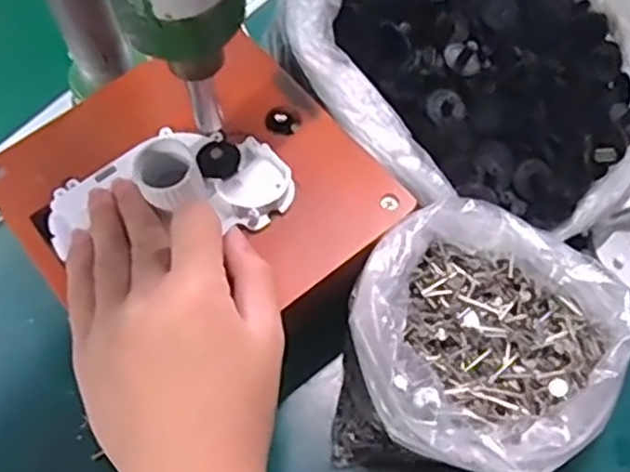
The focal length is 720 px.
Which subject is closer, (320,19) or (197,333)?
(197,333)

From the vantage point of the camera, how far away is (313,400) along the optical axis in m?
0.35

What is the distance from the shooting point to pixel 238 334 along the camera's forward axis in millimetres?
268

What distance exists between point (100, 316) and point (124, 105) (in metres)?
0.13

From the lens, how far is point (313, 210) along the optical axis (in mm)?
329

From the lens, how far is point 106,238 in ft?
1.00

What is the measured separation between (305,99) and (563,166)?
0.427 ft

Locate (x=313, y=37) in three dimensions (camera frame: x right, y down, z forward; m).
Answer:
(-0.001, -0.098, 0.354)

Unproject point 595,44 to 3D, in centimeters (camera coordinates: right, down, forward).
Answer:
(14.9, -10.2, 38.4)

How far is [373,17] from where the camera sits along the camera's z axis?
36.5 cm

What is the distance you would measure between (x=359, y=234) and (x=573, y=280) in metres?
0.09

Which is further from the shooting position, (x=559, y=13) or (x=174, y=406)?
(x=559, y=13)

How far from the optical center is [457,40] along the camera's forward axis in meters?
0.37

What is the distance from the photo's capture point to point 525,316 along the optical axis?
309mm

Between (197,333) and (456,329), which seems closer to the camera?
(197,333)

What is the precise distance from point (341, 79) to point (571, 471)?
0.711 feet

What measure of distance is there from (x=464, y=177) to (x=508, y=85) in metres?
0.07

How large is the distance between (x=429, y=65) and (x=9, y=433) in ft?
0.93

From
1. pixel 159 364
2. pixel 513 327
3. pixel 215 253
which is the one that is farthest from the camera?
pixel 513 327

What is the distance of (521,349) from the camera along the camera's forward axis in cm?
30.2

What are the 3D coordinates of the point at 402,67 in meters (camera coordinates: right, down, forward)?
(0.044, -0.084, 0.360)

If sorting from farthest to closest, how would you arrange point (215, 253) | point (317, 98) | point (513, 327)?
1. point (317, 98)
2. point (513, 327)
3. point (215, 253)

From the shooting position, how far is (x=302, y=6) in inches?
14.02
